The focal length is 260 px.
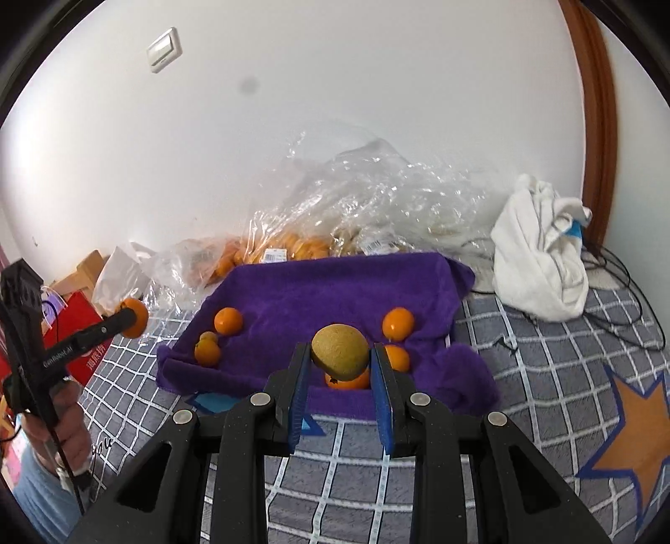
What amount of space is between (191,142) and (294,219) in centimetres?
28.9

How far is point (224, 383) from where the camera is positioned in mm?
232

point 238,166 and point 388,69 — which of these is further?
point 238,166

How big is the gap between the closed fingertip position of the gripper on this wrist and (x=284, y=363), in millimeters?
165

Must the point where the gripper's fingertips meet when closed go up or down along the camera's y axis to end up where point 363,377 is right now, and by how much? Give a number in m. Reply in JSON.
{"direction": "down", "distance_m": 0.044}

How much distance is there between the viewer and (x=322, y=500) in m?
0.15

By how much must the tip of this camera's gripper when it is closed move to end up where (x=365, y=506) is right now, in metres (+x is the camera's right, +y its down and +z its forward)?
(0.018, 0.129, 0.010)

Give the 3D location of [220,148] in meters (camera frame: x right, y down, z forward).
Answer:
(-0.234, -0.267, 0.418)

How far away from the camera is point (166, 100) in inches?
13.62

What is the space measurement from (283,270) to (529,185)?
1.479 feet

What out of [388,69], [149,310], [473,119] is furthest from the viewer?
[149,310]

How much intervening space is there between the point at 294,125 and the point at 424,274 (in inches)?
12.83

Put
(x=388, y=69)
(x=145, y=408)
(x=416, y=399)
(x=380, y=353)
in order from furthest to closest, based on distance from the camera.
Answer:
(x=388, y=69)
(x=145, y=408)
(x=380, y=353)
(x=416, y=399)

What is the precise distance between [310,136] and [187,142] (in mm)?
271

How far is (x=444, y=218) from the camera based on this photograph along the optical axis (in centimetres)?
38.4

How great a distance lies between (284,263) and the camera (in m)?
0.39

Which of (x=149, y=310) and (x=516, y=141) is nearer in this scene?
(x=516, y=141)

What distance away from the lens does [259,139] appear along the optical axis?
40.3 cm

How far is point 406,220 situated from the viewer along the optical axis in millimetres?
391

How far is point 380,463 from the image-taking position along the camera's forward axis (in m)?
0.17

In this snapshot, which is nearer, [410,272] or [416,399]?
[416,399]

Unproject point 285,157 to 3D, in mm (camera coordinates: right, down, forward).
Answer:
(-97, -225, 415)

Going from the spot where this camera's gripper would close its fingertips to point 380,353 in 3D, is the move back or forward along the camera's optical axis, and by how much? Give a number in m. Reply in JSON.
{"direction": "back", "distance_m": 0.021}

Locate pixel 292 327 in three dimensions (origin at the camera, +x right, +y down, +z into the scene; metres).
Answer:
(-0.059, 0.054, 0.318)

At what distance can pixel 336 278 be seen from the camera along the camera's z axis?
0.37 m

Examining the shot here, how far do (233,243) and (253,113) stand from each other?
0.27m

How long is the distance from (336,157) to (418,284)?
0.25m
